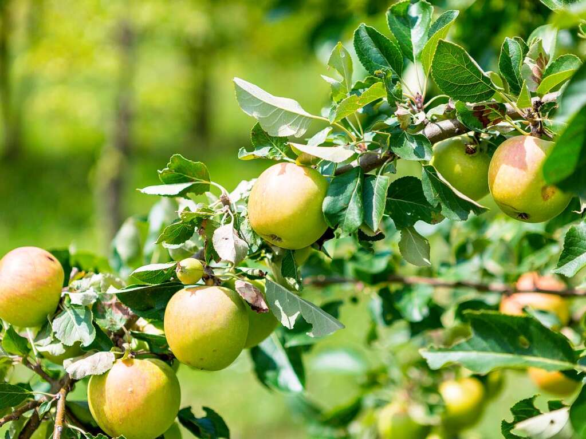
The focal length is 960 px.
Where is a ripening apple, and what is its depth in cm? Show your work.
Location: (524, 180)
Opposite edges: (507, 139), (542, 221)
Apparent size = sqrt((542 - 507)**2 + (221 - 139)**2) = 89 px
True size ~ 6.7 cm
Depth = focal length * true size / apparent size = 960 * 6.7 / 89 = 72.3 cm
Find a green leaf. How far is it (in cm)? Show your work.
Location: (506, 345)
Opposite edges: (420, 352), (570, 345)
Apparent size = sqrt((570 - 420)**2 + (352 - 345)**2) = 150 px
True size ~ 10.9 cm
Depth = focal length * true size / apparent size = 960 * 10.9 / 150 = 69.8 cm
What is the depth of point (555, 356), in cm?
70.0
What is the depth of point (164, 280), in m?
0.774
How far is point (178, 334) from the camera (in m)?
0.735
